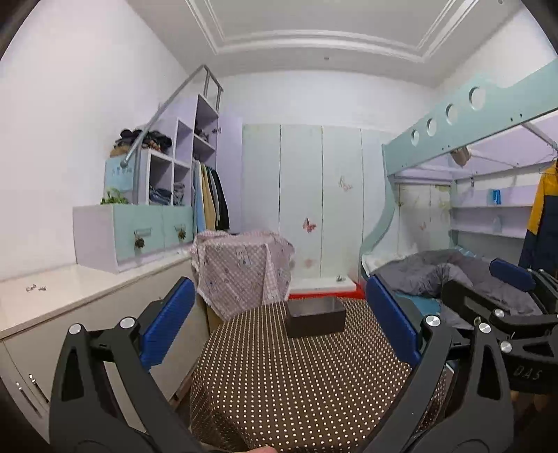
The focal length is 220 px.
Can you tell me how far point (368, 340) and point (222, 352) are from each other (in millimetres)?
333

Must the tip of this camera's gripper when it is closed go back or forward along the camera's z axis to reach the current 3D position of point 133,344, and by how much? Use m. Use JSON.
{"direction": "back", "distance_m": 0.073}

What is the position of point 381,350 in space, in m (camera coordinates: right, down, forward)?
(0.219, 0.293, 0.365)

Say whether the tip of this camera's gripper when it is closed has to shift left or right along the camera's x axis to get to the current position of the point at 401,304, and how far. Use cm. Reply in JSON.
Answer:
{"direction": "right", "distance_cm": 5.3}

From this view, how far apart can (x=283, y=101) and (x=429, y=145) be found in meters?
1.426

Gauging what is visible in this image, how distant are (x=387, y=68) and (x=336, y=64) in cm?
57.4

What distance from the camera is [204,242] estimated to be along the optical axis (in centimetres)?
126.4

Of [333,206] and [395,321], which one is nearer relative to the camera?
[395,321]

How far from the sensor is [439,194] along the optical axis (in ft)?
5.876

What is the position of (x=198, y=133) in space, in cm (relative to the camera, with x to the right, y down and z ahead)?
(-66.9, -67.0, 159.4)

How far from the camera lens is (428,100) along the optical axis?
71.30 inches

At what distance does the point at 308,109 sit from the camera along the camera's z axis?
6.263ft

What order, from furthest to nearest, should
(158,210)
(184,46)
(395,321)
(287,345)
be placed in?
(184,46), (158,210), (287,345), (395,321)

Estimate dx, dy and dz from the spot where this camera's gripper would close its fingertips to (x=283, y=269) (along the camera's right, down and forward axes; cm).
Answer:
(2.4, 36.9, 148.1)

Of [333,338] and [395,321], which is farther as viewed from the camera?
[333,338]

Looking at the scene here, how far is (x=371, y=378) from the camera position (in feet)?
0.925

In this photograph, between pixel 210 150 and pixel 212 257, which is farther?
pixel 210 150

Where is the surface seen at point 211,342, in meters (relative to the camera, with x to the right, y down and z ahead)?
(-0.161, 0.295, 0.424)

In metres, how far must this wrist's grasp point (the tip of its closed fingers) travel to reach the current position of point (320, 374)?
0.332

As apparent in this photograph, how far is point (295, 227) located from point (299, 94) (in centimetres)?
130.9

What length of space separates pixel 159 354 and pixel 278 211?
6.104ft

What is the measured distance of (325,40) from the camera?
149.8 cm

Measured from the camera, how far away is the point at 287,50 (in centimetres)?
160.2

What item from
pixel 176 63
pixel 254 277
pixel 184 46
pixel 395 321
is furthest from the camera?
pixel 176 63

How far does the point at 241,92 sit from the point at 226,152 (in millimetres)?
714

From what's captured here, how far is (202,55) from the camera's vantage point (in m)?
1.559

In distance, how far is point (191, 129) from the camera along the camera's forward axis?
1.372m
